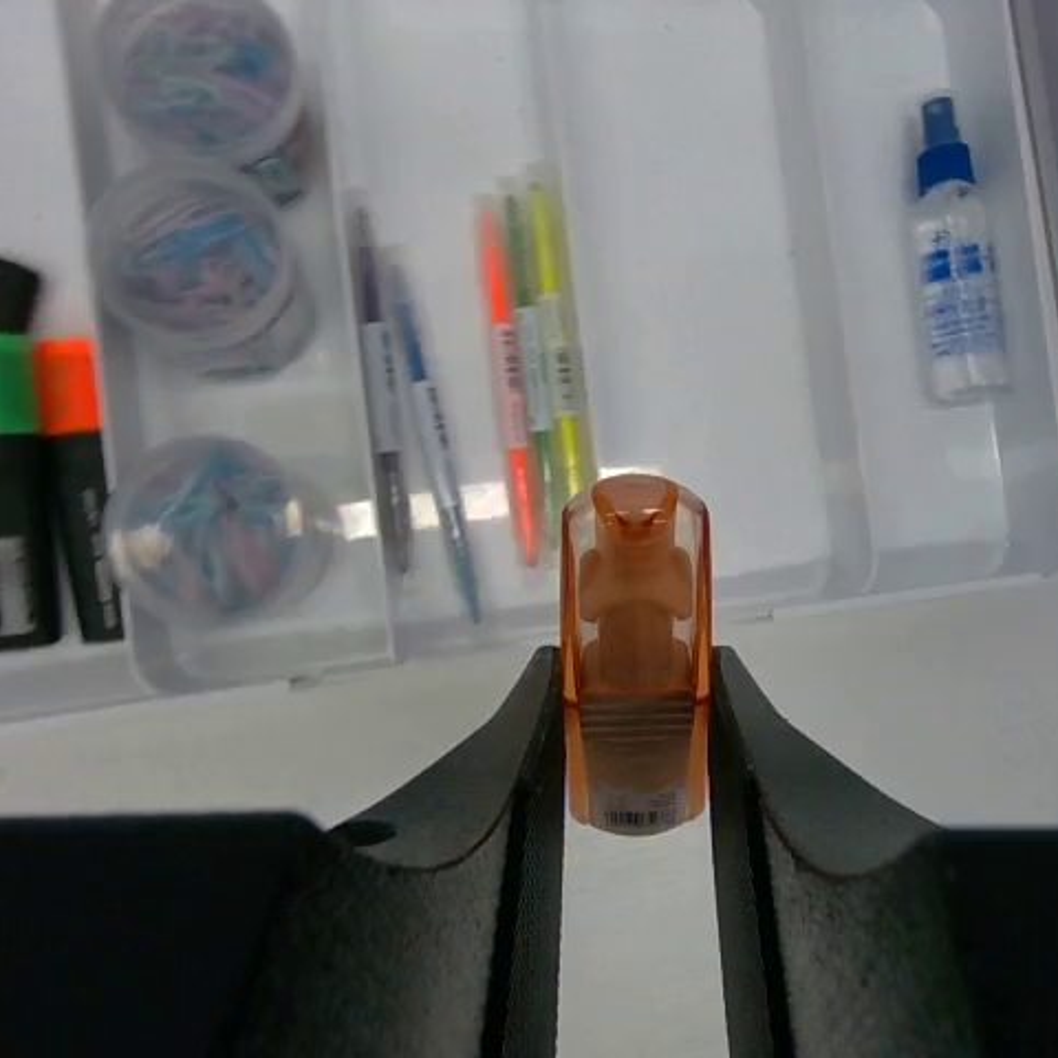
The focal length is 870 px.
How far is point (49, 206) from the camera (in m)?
0.304
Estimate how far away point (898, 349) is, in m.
0.381
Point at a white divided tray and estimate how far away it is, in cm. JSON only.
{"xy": [728, 142], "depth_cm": 36.6}
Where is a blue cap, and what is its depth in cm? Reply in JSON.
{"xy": [944, 159], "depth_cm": 36.7}
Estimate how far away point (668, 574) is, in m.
0.123
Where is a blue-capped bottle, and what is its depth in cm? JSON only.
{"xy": [964, 329], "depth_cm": 36.9}
